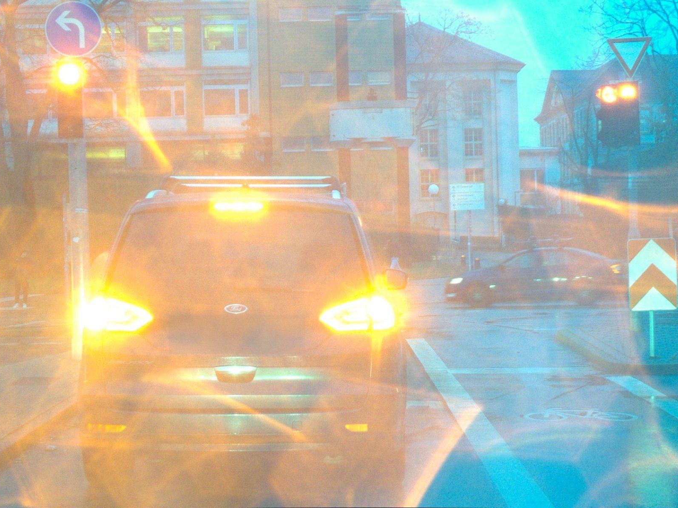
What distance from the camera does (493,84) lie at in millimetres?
18493

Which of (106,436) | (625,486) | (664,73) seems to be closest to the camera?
(106,436)

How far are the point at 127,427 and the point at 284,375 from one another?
87 cm

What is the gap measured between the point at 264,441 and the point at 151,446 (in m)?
0.58

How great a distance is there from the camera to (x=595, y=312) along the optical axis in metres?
15.3

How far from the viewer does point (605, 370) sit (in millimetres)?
15222

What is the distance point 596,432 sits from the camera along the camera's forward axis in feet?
49.8

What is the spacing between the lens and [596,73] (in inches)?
724

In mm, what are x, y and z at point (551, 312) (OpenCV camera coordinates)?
(2256, 614, 15412)

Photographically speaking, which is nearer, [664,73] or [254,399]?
[254,399]

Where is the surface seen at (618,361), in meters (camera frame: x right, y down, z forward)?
(2.95, 1.13, 15.26)

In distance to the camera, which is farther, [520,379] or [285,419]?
[520,379]

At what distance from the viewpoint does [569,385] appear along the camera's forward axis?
15311 millimetres

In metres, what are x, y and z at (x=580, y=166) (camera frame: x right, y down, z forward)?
(2.55, -0.92, 15.32)

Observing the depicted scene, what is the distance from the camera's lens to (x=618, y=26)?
1820cm

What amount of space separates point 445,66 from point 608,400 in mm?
5289

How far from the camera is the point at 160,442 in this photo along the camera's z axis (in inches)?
295

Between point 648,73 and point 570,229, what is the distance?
3736 mm

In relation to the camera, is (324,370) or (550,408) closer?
(324,370)

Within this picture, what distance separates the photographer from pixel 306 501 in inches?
296

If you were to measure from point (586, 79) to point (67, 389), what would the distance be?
9.01 m

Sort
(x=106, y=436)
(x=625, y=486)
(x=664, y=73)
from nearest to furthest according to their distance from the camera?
(x=106, y=436) < (x=625, y=486) < (x=664, y=73)

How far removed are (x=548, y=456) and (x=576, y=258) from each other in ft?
6.85
